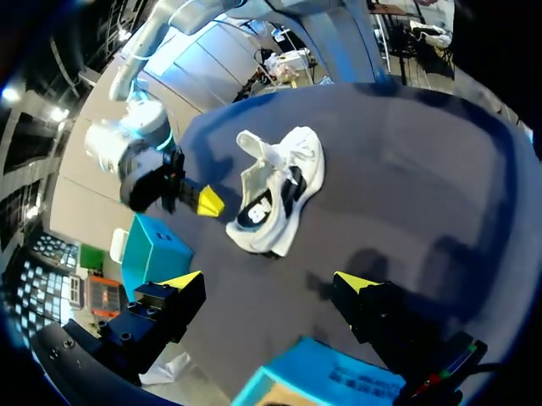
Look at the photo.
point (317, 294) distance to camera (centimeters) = 28.5
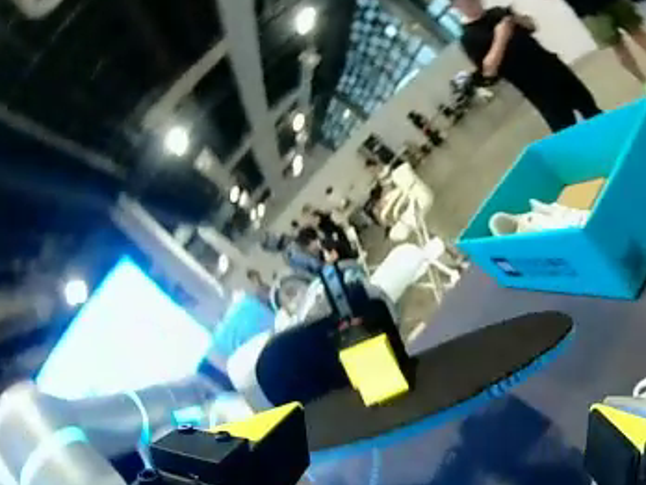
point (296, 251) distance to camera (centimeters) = 354.6
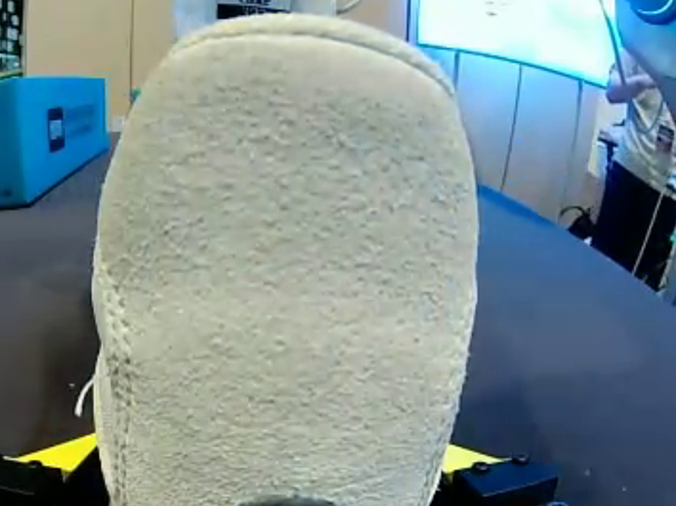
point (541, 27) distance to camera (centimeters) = 152.4
